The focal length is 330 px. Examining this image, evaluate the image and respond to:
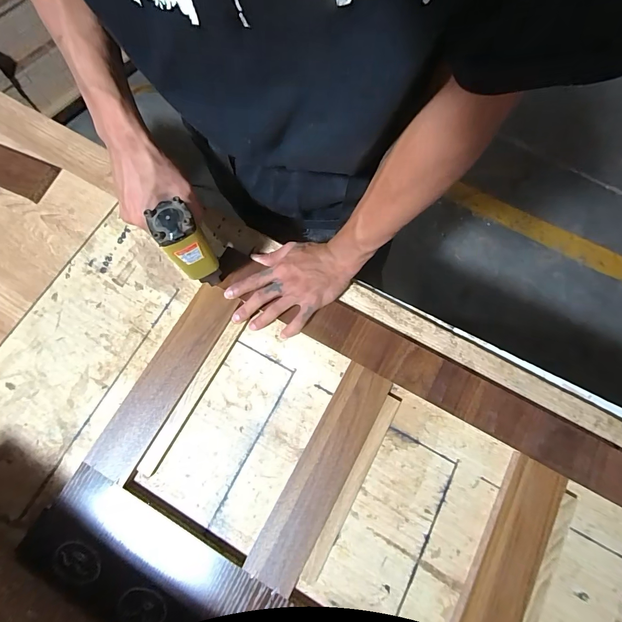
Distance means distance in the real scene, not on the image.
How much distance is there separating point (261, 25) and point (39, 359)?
48.5cm

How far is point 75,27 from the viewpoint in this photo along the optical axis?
11.79 inches

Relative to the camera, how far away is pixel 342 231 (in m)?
0.412

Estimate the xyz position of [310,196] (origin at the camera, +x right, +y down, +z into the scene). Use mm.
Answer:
(0, -154, 449)

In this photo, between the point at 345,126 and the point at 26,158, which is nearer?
the point at 345,126

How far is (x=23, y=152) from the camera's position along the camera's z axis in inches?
21.26

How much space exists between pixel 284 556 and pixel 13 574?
0.293 metres

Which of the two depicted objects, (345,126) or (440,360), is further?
(440,360)

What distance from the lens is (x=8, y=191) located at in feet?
1.738

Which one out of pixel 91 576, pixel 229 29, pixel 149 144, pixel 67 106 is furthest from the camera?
pixel 67 106

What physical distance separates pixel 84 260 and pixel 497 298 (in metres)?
1.420

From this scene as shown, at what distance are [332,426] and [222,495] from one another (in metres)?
0.160

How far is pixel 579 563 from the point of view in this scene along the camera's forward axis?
1.287ft

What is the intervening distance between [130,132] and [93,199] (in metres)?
0.252

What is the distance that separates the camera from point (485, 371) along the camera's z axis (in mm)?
454

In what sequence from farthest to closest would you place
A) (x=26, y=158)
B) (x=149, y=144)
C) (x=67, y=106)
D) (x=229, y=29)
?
(x=67, y=106) > (x=26, y=158) > (x=149, y=144) > (x=229, y=29)

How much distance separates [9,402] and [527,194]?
5.990ft

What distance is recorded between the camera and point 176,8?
233mm

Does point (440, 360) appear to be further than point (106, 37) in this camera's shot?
Yes

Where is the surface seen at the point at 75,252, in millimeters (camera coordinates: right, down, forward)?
(-354, -88, 501)

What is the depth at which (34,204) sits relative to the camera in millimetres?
521

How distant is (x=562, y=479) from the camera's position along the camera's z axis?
404 mm

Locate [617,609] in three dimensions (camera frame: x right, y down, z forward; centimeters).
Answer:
(35.4, 34.4, 38.5)
